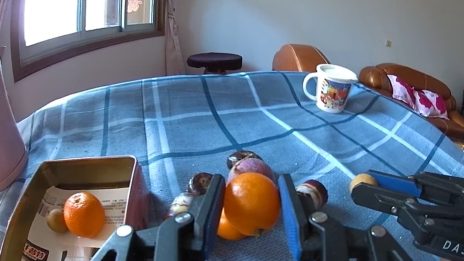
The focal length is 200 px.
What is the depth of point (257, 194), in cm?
10.6
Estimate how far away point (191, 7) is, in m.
2.08
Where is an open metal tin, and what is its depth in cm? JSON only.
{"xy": [94, 164], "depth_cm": 16.5}
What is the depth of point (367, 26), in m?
2.05
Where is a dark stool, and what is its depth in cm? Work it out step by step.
Pixel: (214, 62)
Opposite edges: (186, 62), (242, 63)
Apparent size = sqrt((242 - 186)**2 + (63 - 62)**2) = 56 px
True size ~ 58.4 cm
Distance = focal length * true size / apparent size = 200 * 58.4 / 56 = 208.6 cm
